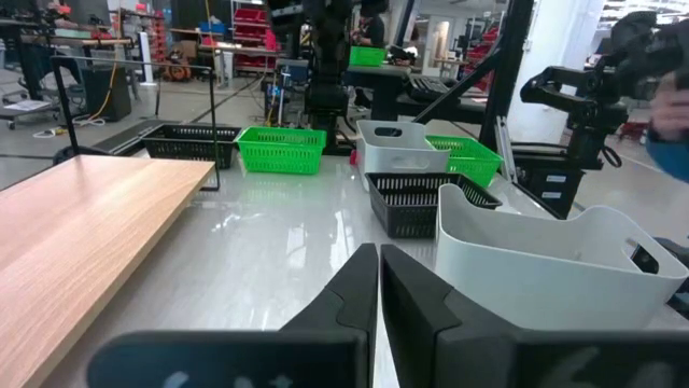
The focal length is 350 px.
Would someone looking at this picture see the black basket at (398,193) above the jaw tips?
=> Yes
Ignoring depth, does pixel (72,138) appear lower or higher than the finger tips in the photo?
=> Higher
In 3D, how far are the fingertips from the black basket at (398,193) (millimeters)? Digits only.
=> 421
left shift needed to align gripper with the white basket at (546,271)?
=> No
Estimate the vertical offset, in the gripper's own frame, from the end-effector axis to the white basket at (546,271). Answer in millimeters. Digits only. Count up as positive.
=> -99
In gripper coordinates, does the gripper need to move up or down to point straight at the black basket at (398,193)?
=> down
